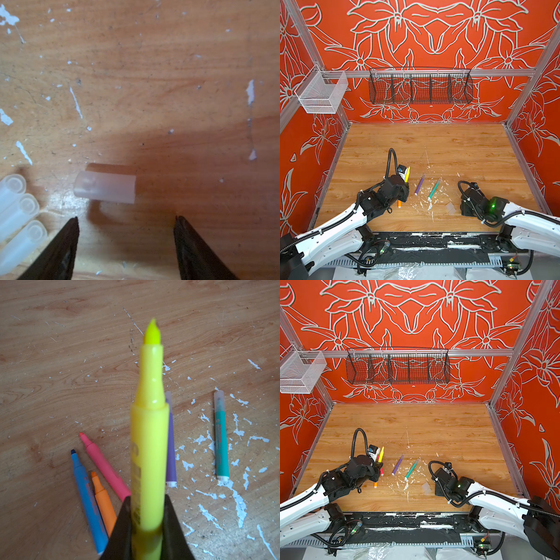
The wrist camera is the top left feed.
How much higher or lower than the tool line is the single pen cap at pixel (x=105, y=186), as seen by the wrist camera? 17 mm up relative to the gripper axis.
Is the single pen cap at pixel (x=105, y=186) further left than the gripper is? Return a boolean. True
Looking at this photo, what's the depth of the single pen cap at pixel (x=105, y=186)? It's about 97 mm away.
